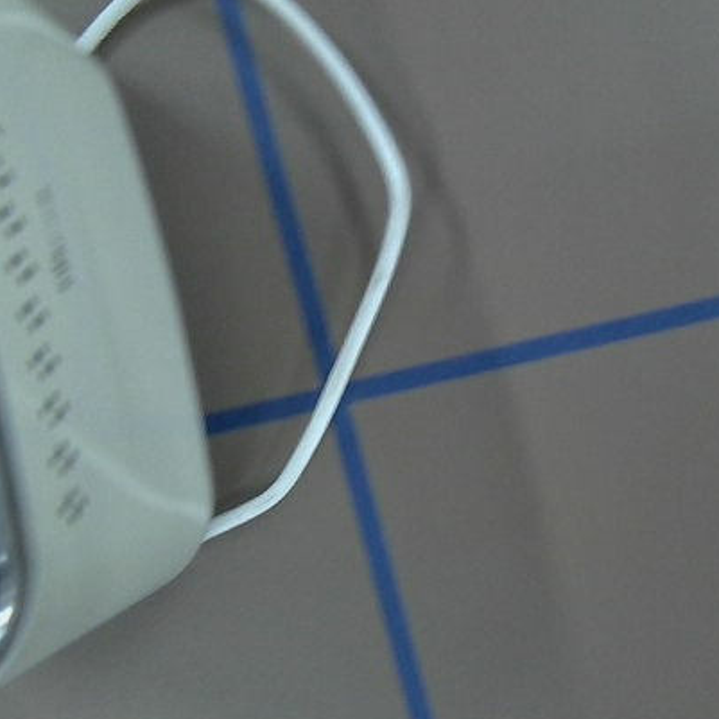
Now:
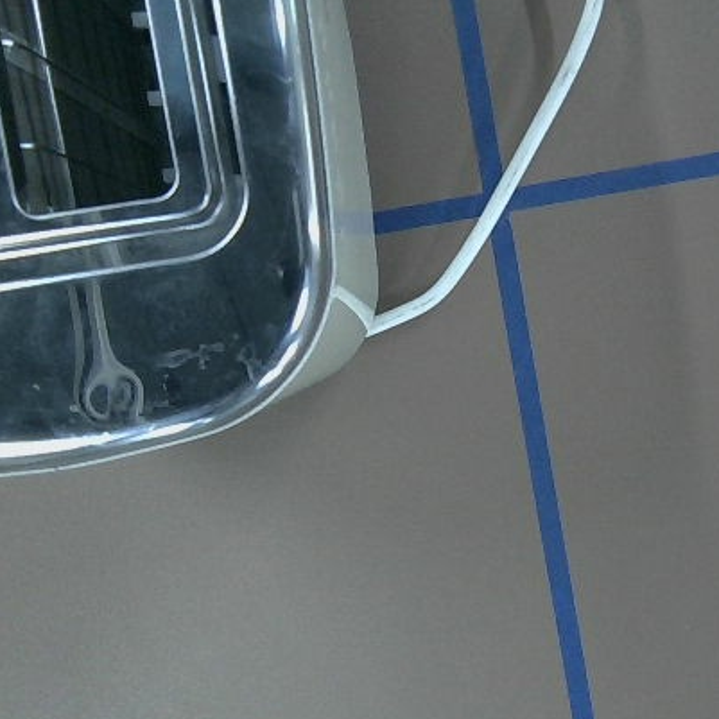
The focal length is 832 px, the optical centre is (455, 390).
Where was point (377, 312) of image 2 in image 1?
[216, 513]
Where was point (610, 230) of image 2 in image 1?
[447, 417]
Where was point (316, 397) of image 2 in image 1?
[163, 600]
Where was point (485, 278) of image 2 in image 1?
[330, 469]
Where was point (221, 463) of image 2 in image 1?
[70, 672]
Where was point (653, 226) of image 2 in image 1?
[490, 411]
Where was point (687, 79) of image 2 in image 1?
[512, 267]
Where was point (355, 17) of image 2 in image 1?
[186, 229]
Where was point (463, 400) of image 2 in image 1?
[311, 595]
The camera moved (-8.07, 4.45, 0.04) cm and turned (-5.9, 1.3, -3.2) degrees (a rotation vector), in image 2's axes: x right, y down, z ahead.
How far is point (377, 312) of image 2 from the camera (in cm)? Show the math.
Match in image 1: (216, 513)
Lens distortion: small
Without the rotation = (216, 513) rotated by (5.9, -1.3, 3.2) degrees = (194, 413)
Disparity in x = 194 − 377 = -183 px
Pixels from centre = 194 − 455 = -261 px
Depth = (focal length × move right − pixels from centre × move ahead) / disparity = (832 × (-8.07) − (-261) × 0.04) / (-183) = (-6714.24 − (-10.44)) / (-183) = -6703.8 / (-183) = 36.6 cm
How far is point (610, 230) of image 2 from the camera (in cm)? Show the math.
Match in image 1: (447, 417)
Lens distortion: small
Without the rotation = (447, 417) rotated by (5.9, -1.3, 3.2) degrees = (429, 330)
Disparity in x = 429 − 610 = -181 px
Pixels from centre = 429 − 455 = -26 px
Depth = (focal length × move right − pixels from centre × move ahead) / disparity = (832 × (-8.07) − (-26) × 0.04) / (-181) = (-6714.24 − (-1.04)) / (-181) = -6713.2 / (-181) = 37.1 cm
